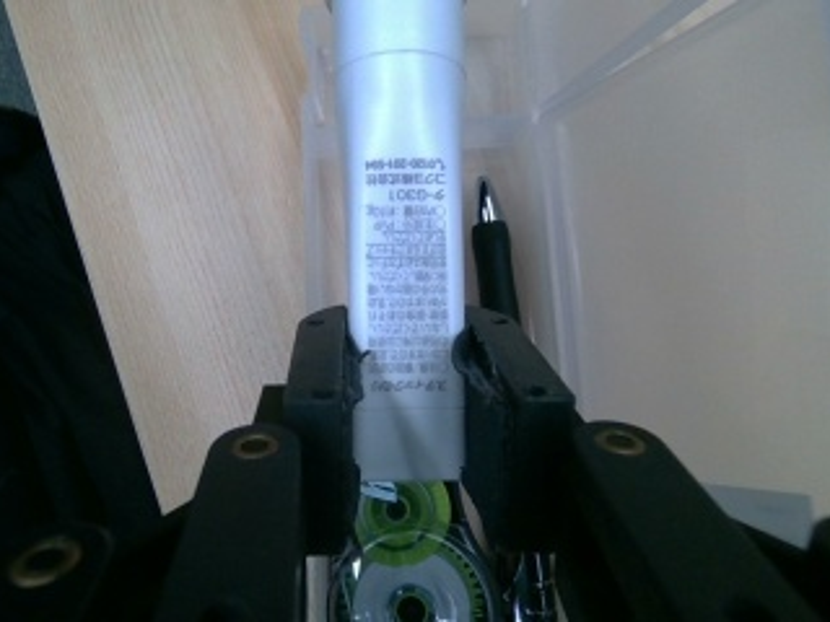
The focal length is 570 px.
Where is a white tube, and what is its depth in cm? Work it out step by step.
Position in the image: (398, 34)
Edge pixels: (348, 241), (460, 241)
Size in the image = 460 - 348 = 112 px
Actual size ~ 1.9 cm
Distance = focal length * actual size / size in the image = 570 * 1.9 / 112 = 9.7 cm
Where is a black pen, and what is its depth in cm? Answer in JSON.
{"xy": [491, 239], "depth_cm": 17.4}
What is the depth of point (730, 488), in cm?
16.9
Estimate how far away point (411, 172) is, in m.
0.09
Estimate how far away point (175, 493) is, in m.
0.18
